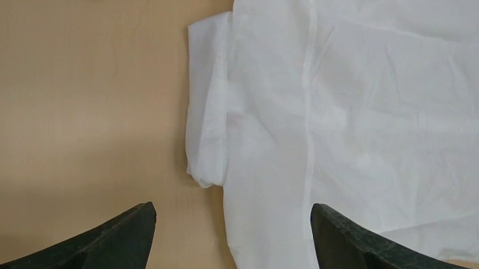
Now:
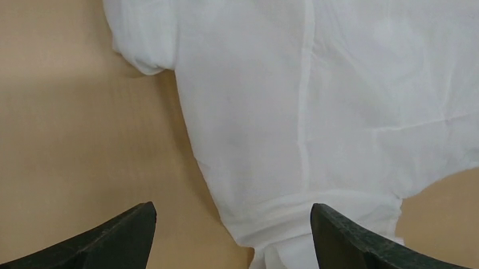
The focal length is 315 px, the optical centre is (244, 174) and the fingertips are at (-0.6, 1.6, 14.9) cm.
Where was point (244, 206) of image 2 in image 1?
out of view
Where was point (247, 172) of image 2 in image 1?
[267, 259]
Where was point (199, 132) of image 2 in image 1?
[234, 227]
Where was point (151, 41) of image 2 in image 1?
[210, 168]
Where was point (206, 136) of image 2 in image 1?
[238, 229]
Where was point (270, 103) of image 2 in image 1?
[283, 209]
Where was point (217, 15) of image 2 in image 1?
[251, 152]
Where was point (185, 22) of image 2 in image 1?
[232, 158]
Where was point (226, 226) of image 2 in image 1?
out of view
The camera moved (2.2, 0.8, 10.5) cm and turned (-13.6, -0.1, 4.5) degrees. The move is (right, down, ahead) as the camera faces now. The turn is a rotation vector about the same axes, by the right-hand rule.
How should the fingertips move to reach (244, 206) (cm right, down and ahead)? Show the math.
In image 1: out of view, so can't triangulate
Depth by eye ≈ 25.8 cm
Right of the camera = (x - centre x) × depth / focal length = (244 - 244) × 25.8 / 315 = 0.0 cm
Down from the camera = (y - centre y) × depth / focal length = (206 - 174) × 25.8 / 315 = 2.6 cm
Offset = (right, down, depth) - fingertips = (0.0, 2.6, 25.8) - (-0.6, 1.6, 14.9) = (0.6, 1.0, 10.9) cm
Between the fingers? no
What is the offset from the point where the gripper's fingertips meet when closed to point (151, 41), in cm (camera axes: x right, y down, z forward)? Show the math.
In image 1: (210, 168)
Lens distortion: small
Without the rotation = (210, 168) rotated by (13.6, 0.1, -4.5) degrees = (206, 94)
Parallax in x = 206 - 151 = 55 px
Pixels from centre = 206 - 244 = -38 px
Depth = (focal length × move right - pixels from centre × move ahead) / parallax = (315 × 2.2 - (-38) × 10.5) / 55 = (693 - (-399)) / 55 = 1092 / 55 = 19.9 cm
Right of the camera ≈ -5.9 cm
Down from the camera ≈ -8.5 cm
Offset = (right, down, depth) - fingertips = (-5.9, -8.5, 19.9) - (-0.6, 1.6, 14.9) = (-5.3, -10.1, 5.0) cm
Between the fingers? no
